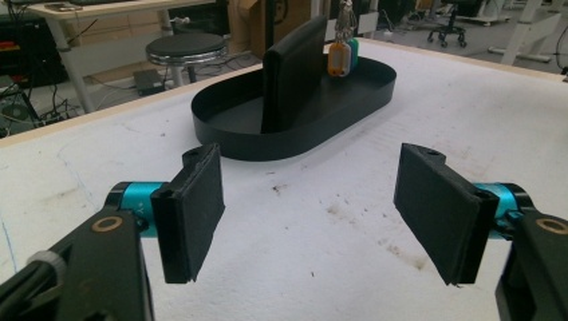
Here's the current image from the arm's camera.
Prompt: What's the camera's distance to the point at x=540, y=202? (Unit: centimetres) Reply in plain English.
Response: Somewhere near 23.0 cm.

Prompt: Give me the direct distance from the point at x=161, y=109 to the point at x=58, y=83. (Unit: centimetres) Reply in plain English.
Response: Approximately 221.3 cm.

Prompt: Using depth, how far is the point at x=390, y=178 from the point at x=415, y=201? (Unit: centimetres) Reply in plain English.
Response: The distance is about 16.7 cm.

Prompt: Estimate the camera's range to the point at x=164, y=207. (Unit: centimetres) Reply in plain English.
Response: Maybe 7.3 cm.

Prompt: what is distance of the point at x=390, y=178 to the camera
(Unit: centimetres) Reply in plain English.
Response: About 25.6 cm.

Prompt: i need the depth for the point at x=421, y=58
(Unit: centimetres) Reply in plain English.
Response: 55.5 cm or so.

